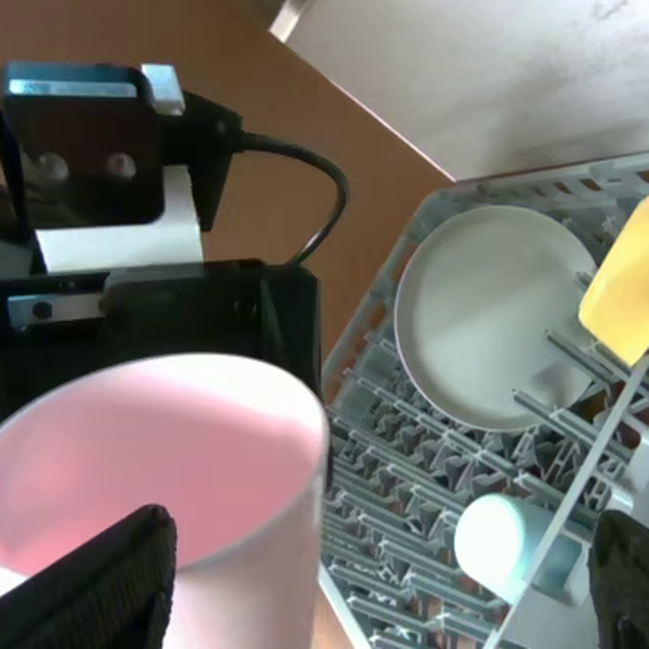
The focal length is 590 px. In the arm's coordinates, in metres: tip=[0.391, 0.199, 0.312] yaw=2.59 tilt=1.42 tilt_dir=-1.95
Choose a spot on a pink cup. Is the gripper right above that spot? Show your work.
Pink cup: pixel (190, 431)
Where the gripper would land: right of the image
Error right in the image ≈ -0.045 m
Error up in the image ≈ 0.040 m
Image right, in the arm's axes = (cos(yaw), sin(yaw)) = (cos(2.59), sin(2.59)) = (-0.852, 0.524)
Image up, in the arm's axes = (-sin(yaw), cos(yaw)) = (-0.524, -0.852)
Move = error right × image right + error up × image up = -0.045 × (-0.852, 0.524) + 0.040 × (-0.524, -0.852) = (0.017, -0.058) m
New position = tip + move = (0.391, 0.199) + (0.017, -0.058) = (0.408, 0.141) m
Distance to move = √(0.017² + (-0.058)²) = 0.060 m
Lined up (within 0.02 m)? 0.060 ≥ 0.02, so no
